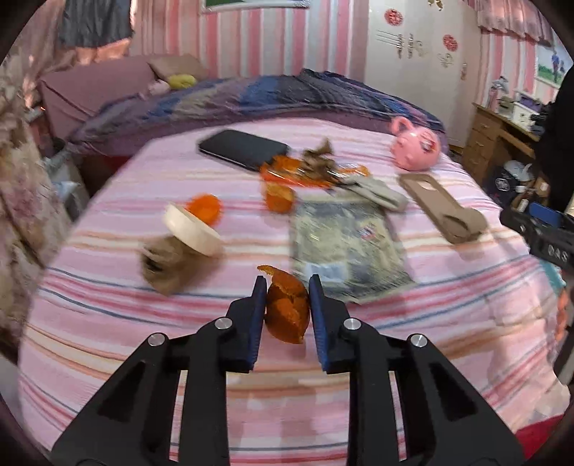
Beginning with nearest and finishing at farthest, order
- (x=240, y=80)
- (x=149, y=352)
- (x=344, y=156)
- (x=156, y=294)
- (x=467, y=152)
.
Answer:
(x=149, y=352)
(x=156, y=294)
(x=344, y=156)
(x=240, y=80)
(x=467, y=152)

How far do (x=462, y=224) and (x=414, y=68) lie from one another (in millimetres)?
2439

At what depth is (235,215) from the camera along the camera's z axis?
0.771 feet

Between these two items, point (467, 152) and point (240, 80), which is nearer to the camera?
point (240, 80)

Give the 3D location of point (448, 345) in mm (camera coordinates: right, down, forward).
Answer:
(127, 92, 121)

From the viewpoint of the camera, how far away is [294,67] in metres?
2.161

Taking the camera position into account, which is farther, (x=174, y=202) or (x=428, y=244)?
(x=174, y=202)

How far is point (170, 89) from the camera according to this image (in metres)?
1.376

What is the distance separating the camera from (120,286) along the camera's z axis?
154mm

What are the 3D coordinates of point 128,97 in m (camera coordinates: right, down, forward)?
(-1.229, -1.012, 1.160)

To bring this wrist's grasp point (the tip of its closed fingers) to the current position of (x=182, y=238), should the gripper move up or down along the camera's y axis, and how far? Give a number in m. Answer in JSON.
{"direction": "up", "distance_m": 0.027}

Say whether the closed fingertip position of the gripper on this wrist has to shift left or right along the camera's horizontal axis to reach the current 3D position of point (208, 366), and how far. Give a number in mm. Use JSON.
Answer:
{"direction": "left", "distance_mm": 23}

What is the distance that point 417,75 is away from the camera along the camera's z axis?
162.5 cm

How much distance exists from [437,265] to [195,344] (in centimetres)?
21.9

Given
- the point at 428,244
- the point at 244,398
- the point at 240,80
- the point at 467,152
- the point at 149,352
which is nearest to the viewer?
the point at 149,352

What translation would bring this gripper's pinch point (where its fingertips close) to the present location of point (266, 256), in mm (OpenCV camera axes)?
(-18, -10, 62)

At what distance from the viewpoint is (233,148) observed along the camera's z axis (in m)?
0.332

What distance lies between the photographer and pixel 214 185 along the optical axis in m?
0.276

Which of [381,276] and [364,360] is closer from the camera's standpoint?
[364,360]

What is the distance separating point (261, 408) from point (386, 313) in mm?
113

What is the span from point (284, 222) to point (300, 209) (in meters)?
0.021

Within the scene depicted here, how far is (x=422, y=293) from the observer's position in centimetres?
16.1

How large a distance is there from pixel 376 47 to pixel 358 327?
2.448 m

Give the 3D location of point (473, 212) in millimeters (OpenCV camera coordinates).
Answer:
(237, -20, 208)

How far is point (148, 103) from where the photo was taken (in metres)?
0.942

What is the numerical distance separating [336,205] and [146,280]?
187mm

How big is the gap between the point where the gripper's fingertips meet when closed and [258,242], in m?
0.082
